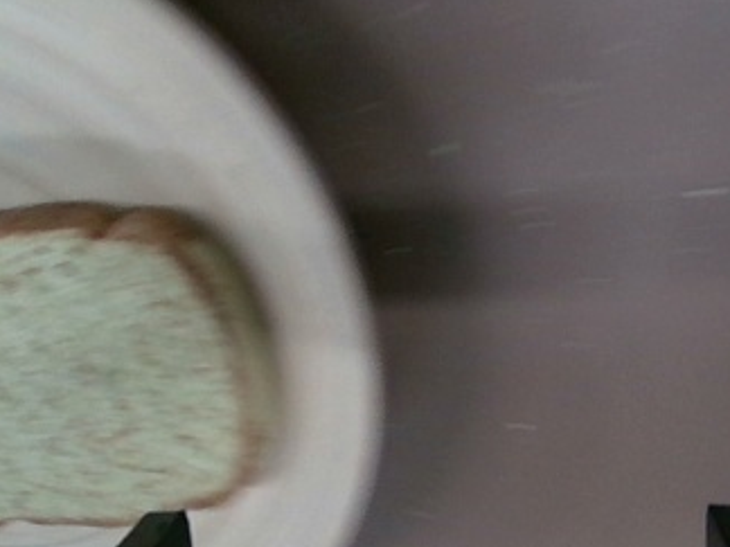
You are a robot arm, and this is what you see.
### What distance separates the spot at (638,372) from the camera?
29.9 centimetres

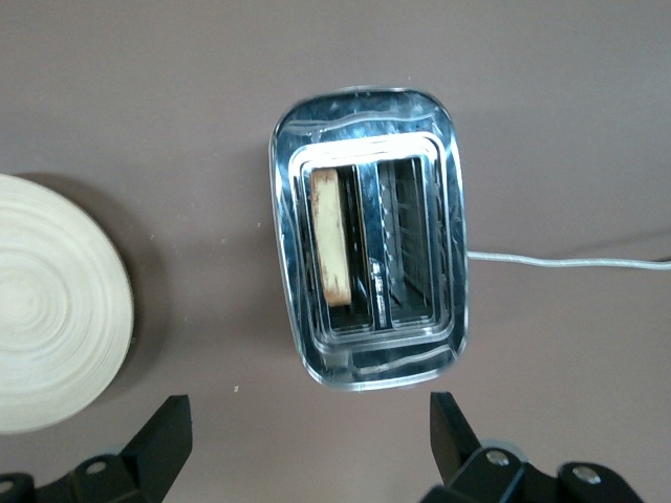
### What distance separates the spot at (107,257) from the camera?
46.2 centimetres

